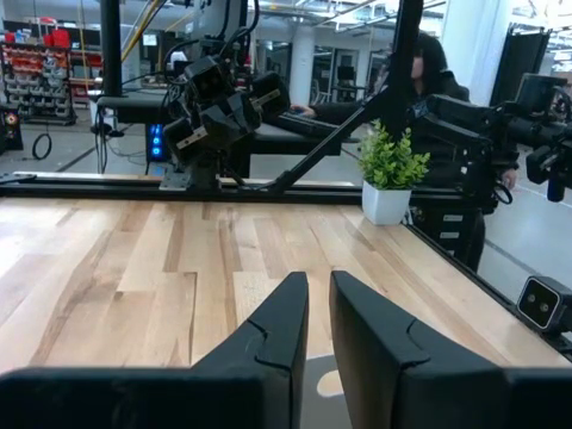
* **farthest of the surface at (555,94) and the surface at (19,132):** the surface at (19,132)
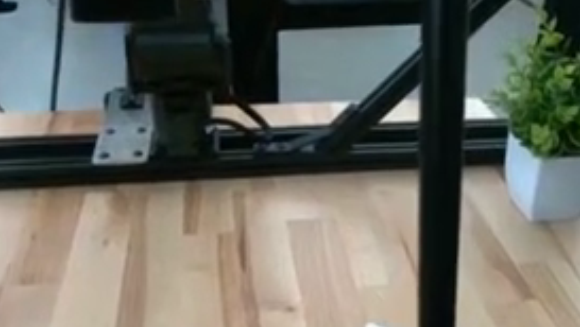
* **farthest of the surface at (183,277) and the surface at (336,5):** the surface at (336,5)
